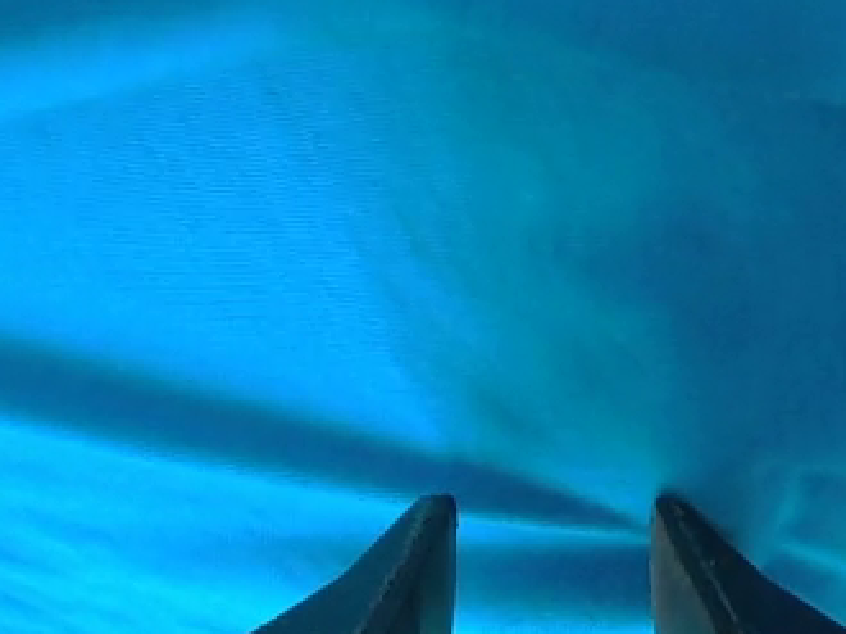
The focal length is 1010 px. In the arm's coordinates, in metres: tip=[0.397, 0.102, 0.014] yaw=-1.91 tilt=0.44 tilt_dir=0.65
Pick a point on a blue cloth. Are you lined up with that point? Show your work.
Blue cloth: pixel (255, 155)
Where the gripper would land: (588, 458)
Error right in the picture ≈ -0.052 m
Error up in the picture ≈ 0.044 m
Picture right, in the arm's axes = (cos(yaw), sin(yaw)) = (cos(-1.91), sin(-1.91)) = (-0.333, -0.943)
Picture up, in the arm's axes = (-sin(yaw), cos(yaw)) = (0.943, -0.333)
Move = error right · picture right + error up · picture up = -0.052 · (-0.333, -0.943) + 0.044 · (0.943, -0.333) = (0.059, 0.034) m
Goal = tip + move = (0.397, 0.102) + (0.059, 0.034) = (0.456, 0.136) m
Length of the move = √(0.059² + 0.034²) = 0.068 m
Lined up (within 0.02 m)? 0.068 ≥ 0.02, so no
